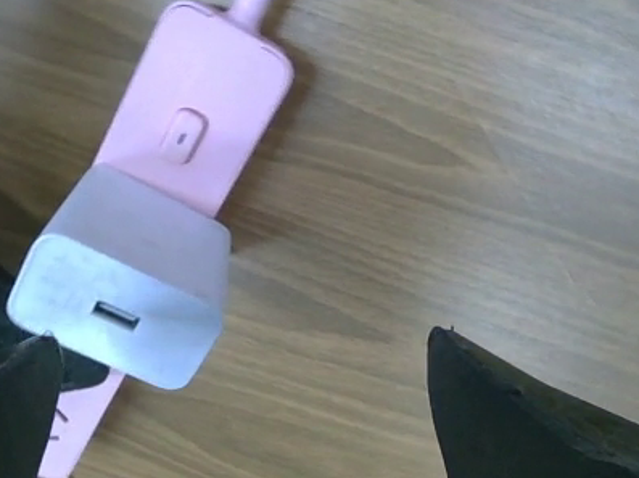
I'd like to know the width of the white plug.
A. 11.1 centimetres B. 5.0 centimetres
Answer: B
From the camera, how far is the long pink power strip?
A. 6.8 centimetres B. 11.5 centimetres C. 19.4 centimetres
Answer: C
